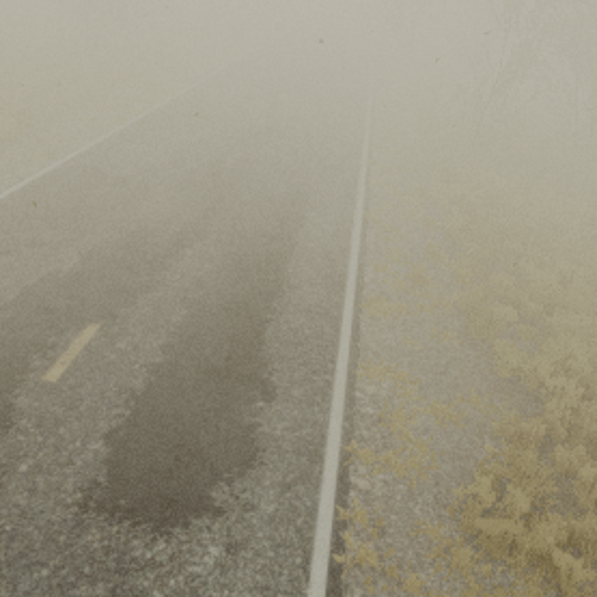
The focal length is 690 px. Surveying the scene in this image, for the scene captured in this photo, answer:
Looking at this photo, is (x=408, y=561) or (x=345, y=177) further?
(x=345, y=177)

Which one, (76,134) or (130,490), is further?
(76,134)

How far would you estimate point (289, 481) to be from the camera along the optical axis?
8.72 meters

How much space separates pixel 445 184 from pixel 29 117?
11.7 m

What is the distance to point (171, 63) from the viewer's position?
3161 centimetres

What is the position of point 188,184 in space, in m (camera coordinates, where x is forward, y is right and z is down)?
(17.08, -2.56, -2.81)

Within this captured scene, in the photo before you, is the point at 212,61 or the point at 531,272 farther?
the point at 212,61

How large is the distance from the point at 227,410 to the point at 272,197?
8.34m

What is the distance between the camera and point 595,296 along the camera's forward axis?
1386 cm

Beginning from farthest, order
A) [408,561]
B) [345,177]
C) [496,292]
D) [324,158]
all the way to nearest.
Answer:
[324,158]
[345,177]
[496,292]
[408,561]

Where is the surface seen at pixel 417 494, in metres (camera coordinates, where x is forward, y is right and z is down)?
(8.97, 1.50, 2.31)

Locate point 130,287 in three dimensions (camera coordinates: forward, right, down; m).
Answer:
(12.20, -2.64, -0.30)

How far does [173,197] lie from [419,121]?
15.6 metres

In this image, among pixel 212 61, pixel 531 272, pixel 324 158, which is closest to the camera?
pixel 531 272

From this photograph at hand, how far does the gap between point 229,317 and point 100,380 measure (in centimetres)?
239

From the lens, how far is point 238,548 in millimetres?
7818

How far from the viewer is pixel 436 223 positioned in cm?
1699

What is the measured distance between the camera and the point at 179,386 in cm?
1000

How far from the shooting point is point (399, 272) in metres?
14.7

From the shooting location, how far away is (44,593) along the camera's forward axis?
7188 millimetres

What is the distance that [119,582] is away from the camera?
24.1 feet
